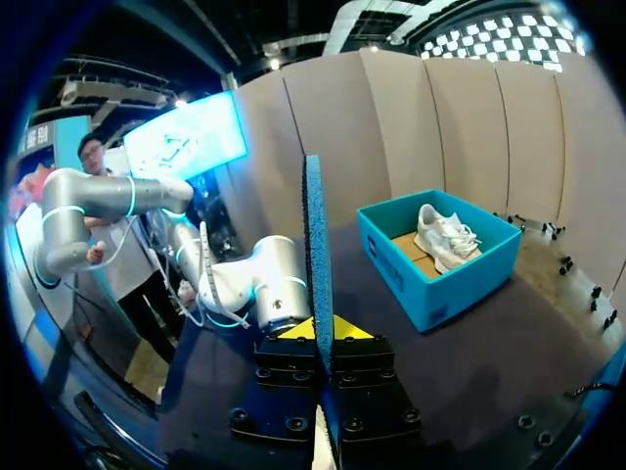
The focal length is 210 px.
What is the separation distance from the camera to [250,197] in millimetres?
1885

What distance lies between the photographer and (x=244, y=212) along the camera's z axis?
6.420 ft

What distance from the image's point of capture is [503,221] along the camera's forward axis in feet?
1.169

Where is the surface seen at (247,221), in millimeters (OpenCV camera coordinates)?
(-807, -197, 2003)

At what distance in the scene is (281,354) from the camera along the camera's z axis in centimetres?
7.5

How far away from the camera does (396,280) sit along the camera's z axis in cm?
42.7

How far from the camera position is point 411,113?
1.486 meters

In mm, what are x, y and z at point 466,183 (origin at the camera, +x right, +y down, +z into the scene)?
(1520, -626, 1818)

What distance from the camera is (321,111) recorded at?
57.04 inches

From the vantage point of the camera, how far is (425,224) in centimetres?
55.6

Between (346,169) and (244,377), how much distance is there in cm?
164.0

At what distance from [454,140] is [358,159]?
3.610 ft

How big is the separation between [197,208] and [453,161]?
272.9 centimetres

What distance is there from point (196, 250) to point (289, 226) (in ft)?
5.222

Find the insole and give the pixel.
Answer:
(315, 265)

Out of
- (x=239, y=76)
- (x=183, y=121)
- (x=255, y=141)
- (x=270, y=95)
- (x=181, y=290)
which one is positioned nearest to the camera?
(x=183, y=121)

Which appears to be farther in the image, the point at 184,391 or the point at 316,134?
the point at 316,134

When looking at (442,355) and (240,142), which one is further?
(240,142)
